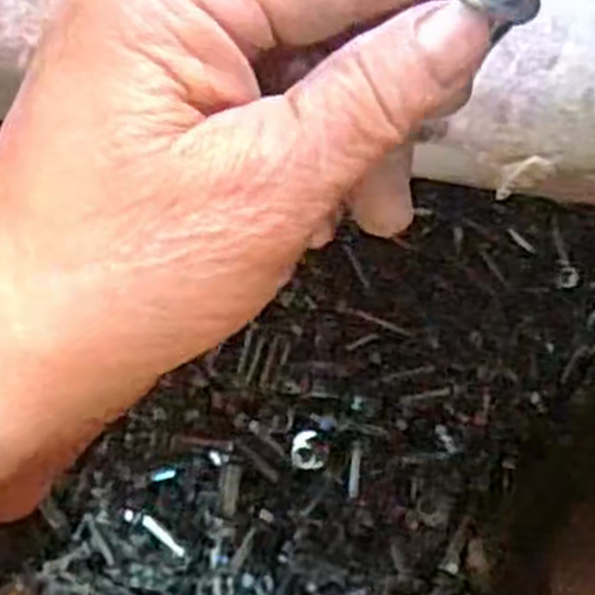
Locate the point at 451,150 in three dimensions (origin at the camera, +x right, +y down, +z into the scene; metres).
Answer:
(0.038, -0.037, 0.242)

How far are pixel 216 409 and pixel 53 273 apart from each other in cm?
46.1

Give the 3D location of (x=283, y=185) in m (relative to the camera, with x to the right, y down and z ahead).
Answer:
(-0.002, -0.018, 0.159)

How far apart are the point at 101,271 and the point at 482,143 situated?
12.3 cm

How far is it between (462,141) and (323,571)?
42.4 cm

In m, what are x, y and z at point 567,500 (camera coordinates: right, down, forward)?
(0.199, 0.150, 0.732)

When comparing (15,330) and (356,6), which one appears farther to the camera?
(356,6)

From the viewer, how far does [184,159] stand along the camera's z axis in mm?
155

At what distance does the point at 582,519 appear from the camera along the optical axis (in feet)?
2.393

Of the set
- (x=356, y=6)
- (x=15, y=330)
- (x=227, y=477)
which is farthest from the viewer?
(x=227, y=477)

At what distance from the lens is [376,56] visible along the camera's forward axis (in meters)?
0.173

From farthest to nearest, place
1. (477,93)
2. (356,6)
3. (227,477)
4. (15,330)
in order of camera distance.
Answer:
1. (227,477)
2. (477,93)
3. (356,6)
4. (15,330)

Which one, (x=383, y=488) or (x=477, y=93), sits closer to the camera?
(x=477, y=93)

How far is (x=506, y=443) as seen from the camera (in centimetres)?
70.8

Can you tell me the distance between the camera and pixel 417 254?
2.292ft

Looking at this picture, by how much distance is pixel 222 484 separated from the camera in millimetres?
583

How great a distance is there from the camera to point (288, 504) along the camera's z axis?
1.951 feet

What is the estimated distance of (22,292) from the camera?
0.497 ft

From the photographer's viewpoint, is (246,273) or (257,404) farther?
(257,404)

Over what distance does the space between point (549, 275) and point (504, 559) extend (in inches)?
8.41

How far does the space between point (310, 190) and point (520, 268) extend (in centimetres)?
60.2

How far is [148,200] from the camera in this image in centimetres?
15.4
